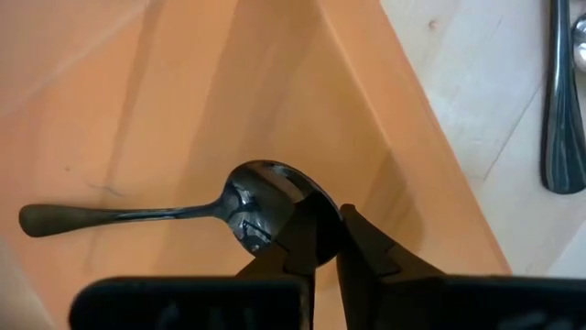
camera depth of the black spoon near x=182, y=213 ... 14.1cm
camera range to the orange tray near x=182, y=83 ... 13.1cm
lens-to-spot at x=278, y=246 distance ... 7.2cm
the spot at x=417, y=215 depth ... 13.4cm
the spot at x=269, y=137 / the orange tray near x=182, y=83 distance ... 4.5cm
